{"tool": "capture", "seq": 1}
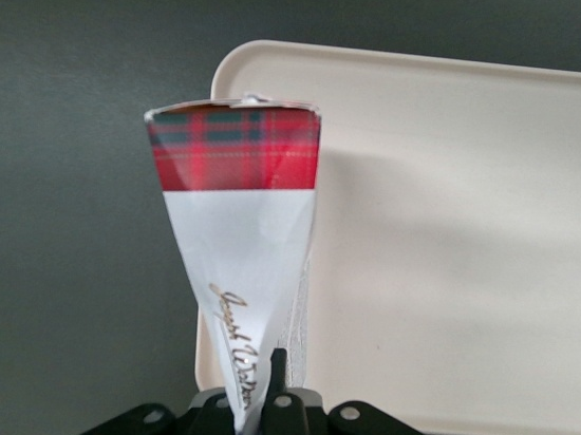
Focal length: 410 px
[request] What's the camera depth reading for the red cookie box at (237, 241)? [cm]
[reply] 11.2
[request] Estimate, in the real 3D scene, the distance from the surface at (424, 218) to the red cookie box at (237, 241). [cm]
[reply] 20.8
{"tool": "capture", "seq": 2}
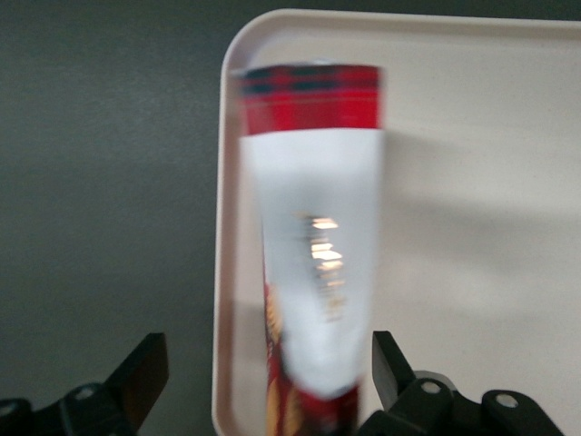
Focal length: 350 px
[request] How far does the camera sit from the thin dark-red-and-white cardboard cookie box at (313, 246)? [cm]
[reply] 9.8
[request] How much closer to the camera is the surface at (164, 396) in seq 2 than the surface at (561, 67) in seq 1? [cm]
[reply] 4.1
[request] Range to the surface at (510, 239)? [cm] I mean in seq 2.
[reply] 19.8
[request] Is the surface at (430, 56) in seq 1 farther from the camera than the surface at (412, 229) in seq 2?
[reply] Yes.
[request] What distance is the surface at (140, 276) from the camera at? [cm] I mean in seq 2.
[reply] 22.1
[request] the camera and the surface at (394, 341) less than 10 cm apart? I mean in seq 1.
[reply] No.
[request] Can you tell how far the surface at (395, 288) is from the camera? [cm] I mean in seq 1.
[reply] 29.5
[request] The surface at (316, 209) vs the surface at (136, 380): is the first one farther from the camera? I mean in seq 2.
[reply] No.
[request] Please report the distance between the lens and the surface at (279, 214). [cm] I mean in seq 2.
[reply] 10.0
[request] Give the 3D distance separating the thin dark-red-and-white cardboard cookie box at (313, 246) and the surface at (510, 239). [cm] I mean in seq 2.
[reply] 15.4
